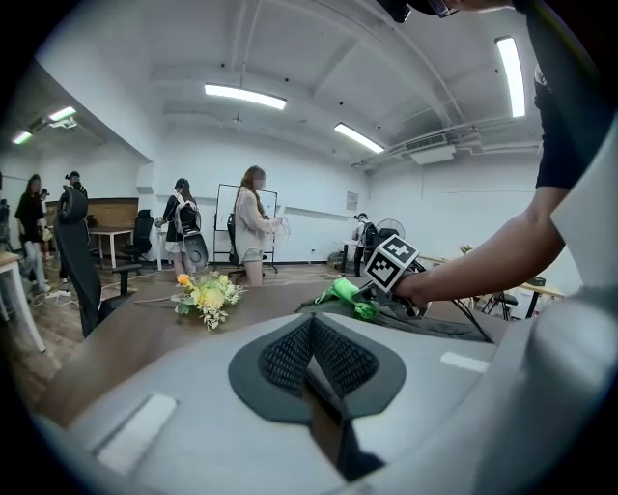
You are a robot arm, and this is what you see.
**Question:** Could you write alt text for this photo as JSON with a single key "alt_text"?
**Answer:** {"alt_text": "Wide-angle view from a gripper over a dark table, with people standing in a white-walled room and an arm reaching in from the right."}

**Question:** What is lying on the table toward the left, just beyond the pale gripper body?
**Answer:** It is a bunch of yellow and white flowers with green leaves.

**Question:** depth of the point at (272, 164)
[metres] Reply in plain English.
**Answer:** I'd estimate 3.02 m.

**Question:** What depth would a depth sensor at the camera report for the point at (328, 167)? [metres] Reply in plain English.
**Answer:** Estimated at 3.64 m.

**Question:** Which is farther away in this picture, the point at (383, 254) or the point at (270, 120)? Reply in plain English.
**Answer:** Farther: the point at (270, 120)

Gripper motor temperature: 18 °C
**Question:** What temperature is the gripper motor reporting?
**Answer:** 18 °C

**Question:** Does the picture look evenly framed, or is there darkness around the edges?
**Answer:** The corners are black because of the round, fisheye-style view.

